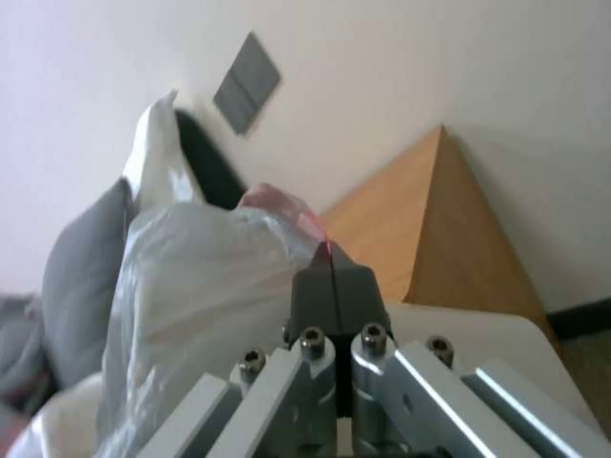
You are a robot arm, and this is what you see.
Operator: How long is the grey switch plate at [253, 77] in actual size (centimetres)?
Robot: About 16.8 centimetres
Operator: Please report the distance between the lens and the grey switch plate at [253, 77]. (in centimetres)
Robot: About 67.3 centimetres
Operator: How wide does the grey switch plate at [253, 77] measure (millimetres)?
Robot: About 104 millimetres
